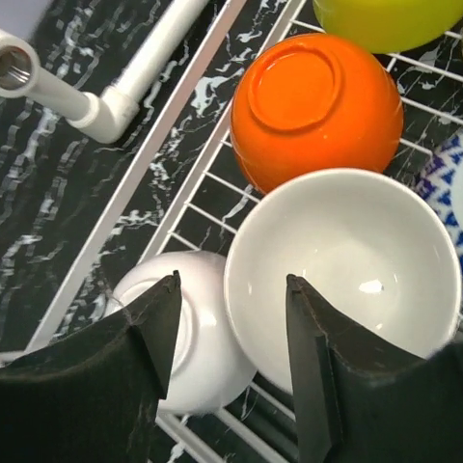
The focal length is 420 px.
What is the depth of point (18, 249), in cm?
42.4
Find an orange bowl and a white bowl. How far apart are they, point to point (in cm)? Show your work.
Orange bowl: at (315, 105), depth ≈ 23.1 cm
White bowl: at (343, 231), depth ≈ 23.8 cm
Offset in the image plane ≈ 7.1 cm
Depth offset = 23.8 − 23.1 = 0.7 cm
Straight-line distance = √(offset in the image plane² + depth offset²) = √(7.1² + 0.7²) = 7.1 cm
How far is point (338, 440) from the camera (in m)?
0.07
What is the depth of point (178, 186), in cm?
37.1
